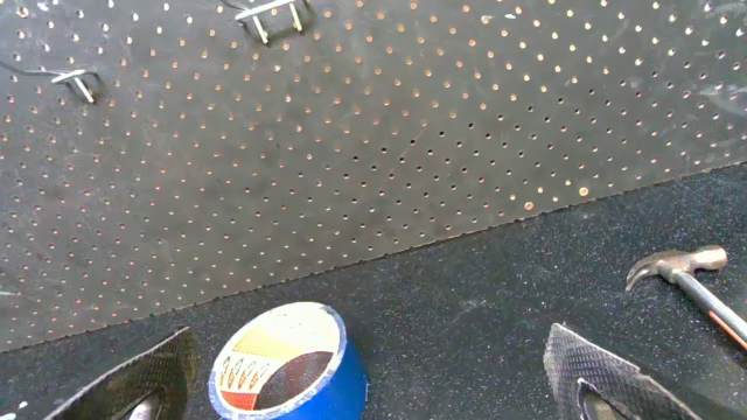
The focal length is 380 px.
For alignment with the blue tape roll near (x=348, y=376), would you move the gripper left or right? left
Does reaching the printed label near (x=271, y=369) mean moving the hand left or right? left
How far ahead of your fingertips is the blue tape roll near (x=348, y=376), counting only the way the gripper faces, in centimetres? 8.3
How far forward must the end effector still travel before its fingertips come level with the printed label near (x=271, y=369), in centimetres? 12.3
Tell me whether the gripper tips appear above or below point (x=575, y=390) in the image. above
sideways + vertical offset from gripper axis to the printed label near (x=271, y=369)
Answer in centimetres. 7.8 to the left and 16.6 down
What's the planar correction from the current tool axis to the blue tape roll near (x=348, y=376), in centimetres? 1.6 to the left and 12.2 down
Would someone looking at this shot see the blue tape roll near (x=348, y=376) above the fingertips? no
